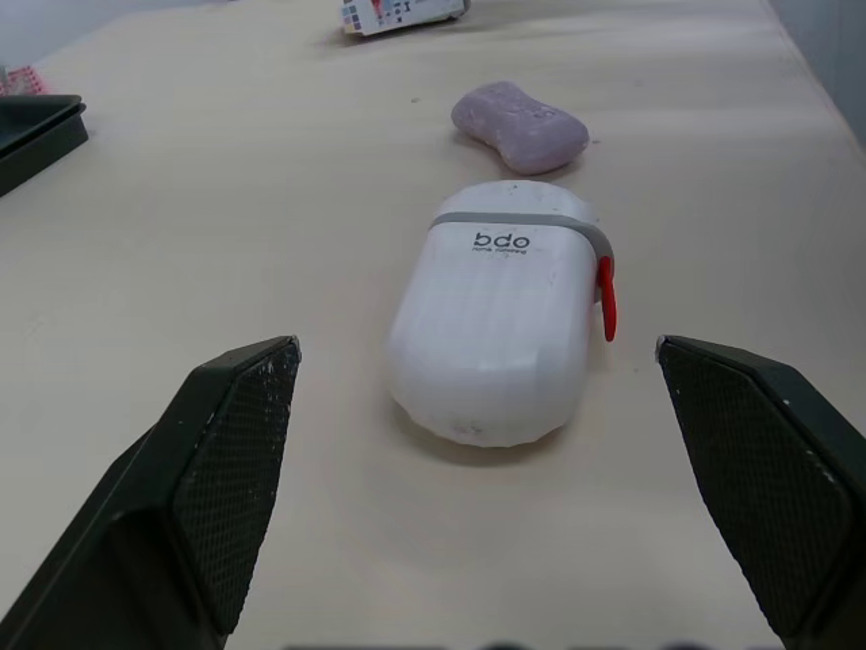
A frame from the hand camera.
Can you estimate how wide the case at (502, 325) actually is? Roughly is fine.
6 cm

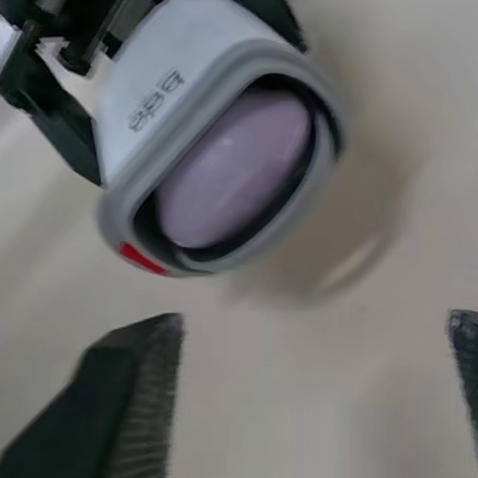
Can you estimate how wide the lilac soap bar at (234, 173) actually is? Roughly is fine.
2 cm

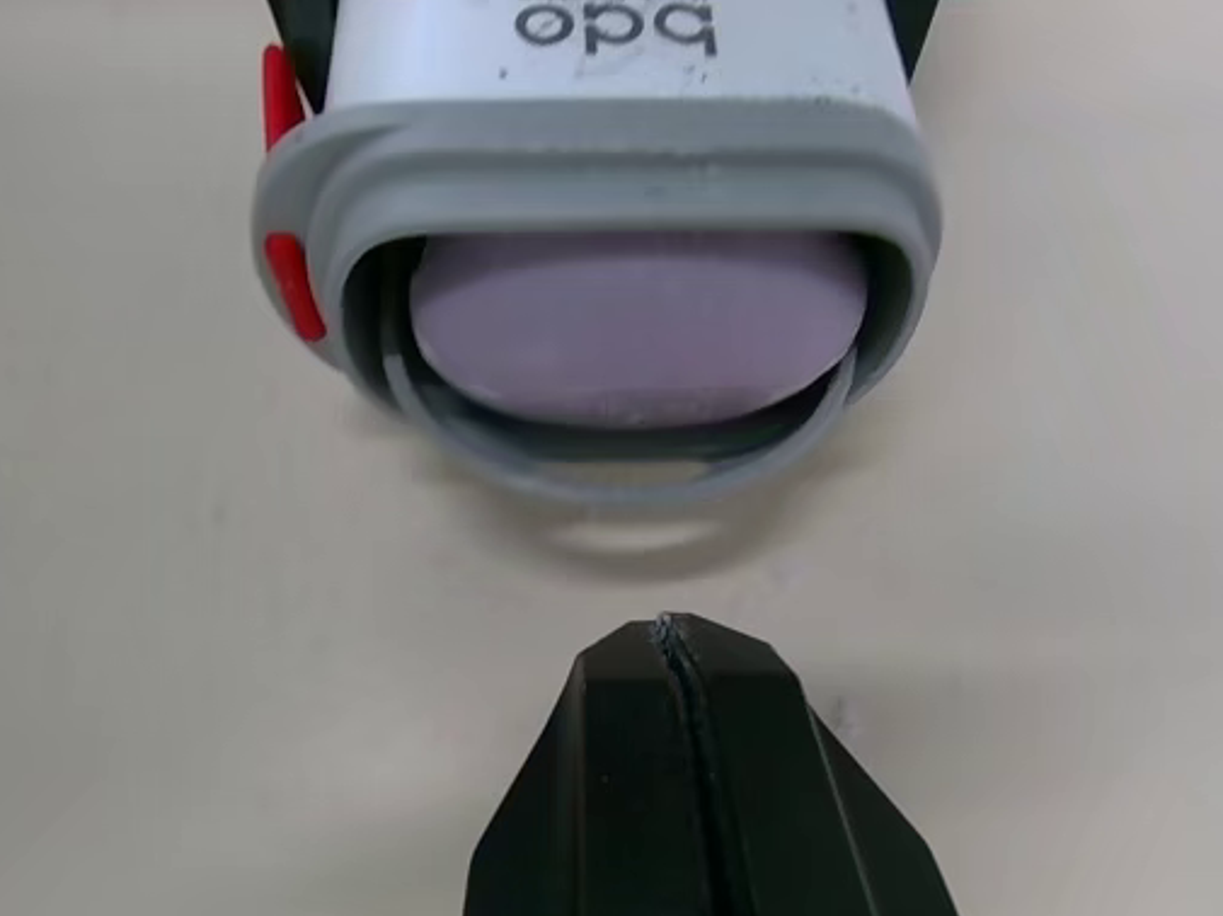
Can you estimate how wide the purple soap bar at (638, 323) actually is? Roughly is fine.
2 cm

